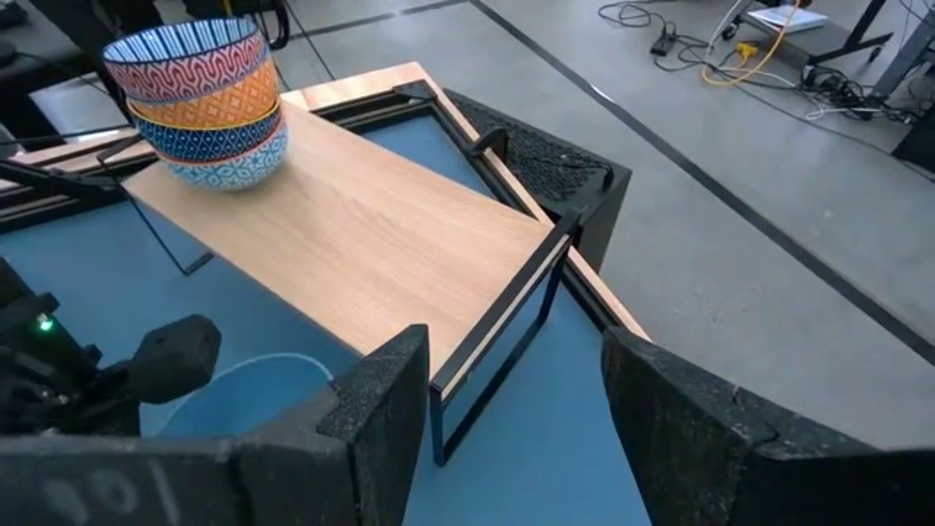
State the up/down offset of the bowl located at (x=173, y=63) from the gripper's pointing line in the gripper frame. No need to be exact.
up 75 mm
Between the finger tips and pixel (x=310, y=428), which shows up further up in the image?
the finger tips
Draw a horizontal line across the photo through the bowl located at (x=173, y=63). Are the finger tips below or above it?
below
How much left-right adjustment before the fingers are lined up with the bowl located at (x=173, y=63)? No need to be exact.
left 231 mm
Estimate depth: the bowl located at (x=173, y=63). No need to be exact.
342 mm
